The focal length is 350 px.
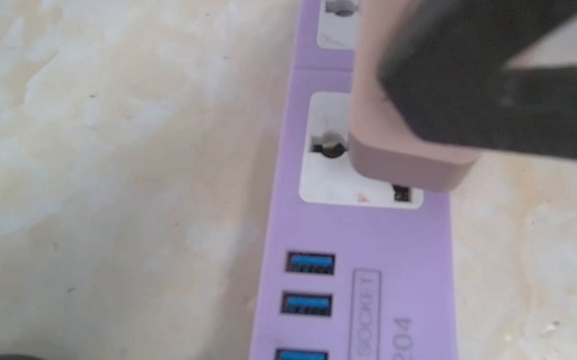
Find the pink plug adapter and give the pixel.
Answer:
[386,29]

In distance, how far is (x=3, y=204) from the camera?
0.13 m

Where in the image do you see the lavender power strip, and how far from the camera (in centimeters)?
[346, 326], 7.6 centimeters

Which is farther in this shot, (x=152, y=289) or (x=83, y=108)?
(x=83, y=108)

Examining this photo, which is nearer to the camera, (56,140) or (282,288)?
(282,288)

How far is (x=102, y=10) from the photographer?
158mm

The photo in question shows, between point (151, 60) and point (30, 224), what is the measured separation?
6.9 centimetres

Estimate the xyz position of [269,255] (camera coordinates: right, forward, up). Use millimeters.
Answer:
(-4, 85, -17)

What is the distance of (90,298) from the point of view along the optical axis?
11.7cm

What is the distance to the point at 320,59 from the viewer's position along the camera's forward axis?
10.2cm

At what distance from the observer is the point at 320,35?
105 millimetres

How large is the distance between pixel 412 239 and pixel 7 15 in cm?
18.3

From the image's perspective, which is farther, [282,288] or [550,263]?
[550,263]

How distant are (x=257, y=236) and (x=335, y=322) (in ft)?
0.16

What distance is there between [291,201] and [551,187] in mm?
97

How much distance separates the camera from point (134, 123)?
137 millimetres

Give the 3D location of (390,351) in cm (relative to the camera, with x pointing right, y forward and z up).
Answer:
(2.2, 7.4, -3.4)

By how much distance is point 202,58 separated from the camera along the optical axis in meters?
0.14

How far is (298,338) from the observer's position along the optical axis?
77 mm
